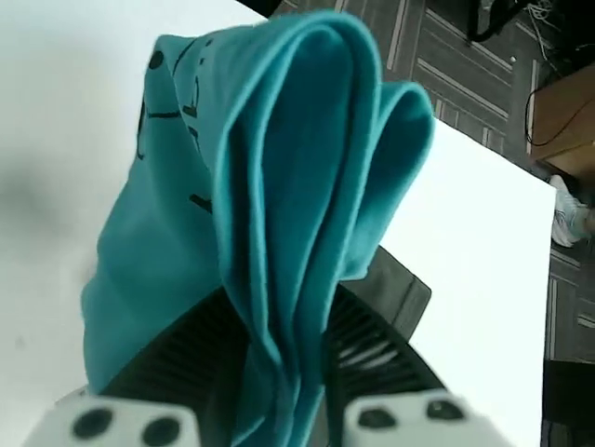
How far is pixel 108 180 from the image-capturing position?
0.301 m

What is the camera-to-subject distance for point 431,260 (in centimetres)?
41.5

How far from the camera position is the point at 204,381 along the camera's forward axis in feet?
0.287

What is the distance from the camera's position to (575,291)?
1.663m

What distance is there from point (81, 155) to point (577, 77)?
186.8cm

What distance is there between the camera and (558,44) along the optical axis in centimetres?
190.6

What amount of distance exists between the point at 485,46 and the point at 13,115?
1.768m

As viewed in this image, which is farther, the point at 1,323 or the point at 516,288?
the point at 516,288

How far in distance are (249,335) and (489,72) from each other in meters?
1.805

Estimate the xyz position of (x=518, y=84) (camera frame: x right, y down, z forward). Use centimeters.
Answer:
(85.8, -56.6, 171.0)

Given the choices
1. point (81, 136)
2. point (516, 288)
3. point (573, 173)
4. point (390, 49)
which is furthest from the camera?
point (573, 173)

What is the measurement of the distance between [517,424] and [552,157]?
1.506 meters

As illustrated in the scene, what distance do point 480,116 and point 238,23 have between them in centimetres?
140.7

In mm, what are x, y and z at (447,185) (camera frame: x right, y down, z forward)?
(149, -40, 446)

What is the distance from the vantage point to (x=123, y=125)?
0.313m

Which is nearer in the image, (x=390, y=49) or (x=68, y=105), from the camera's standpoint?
(x=68, y=105)

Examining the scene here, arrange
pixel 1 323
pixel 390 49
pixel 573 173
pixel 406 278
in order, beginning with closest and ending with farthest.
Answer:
pixel 1 323, pixel 406 278, pixel 390 49, pixel 573 173

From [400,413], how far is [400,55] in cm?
152.9

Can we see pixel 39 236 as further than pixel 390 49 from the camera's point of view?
No

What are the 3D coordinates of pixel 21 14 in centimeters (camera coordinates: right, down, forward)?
(-20.4, -15.0, 29.7)

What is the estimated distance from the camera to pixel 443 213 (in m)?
0.435

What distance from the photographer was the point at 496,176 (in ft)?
1.584

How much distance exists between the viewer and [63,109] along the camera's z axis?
0.976 ft
